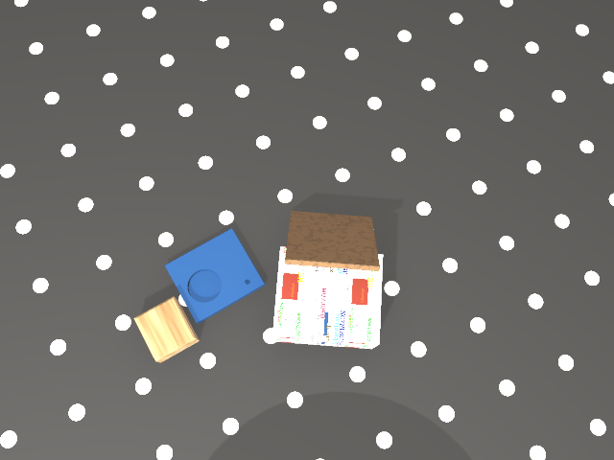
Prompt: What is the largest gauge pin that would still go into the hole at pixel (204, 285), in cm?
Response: about 2.9 centimeters

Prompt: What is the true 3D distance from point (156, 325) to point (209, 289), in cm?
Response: about 5.5 centimeters

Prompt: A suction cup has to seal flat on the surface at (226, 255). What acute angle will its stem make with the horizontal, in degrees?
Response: about 90°

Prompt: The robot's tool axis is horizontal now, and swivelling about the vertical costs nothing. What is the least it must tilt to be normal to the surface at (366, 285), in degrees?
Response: about 90°

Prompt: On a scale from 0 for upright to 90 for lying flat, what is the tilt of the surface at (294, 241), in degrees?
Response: about 41°

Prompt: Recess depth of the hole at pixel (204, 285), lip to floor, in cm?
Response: about 0.6 centimeters

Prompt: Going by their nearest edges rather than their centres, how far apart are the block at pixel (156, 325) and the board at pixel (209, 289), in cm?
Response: about 0.5 centimeters

